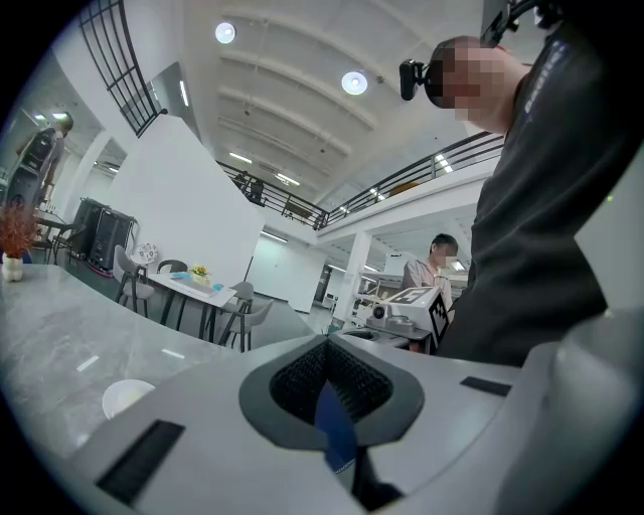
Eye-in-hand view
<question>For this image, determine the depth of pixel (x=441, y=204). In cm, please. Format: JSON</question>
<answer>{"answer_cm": 169.4}</answer>
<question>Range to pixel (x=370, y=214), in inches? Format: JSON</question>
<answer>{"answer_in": 107.1}</answer>
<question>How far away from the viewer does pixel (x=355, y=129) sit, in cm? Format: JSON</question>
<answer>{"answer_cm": 400.8}</answer>
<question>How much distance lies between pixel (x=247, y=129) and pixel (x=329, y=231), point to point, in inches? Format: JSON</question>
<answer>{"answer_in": 222.3}</answer>
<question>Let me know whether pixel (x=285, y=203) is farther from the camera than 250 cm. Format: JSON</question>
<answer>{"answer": true}</answer>
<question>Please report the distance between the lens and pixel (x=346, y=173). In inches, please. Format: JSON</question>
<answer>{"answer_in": 191.6}</answer>
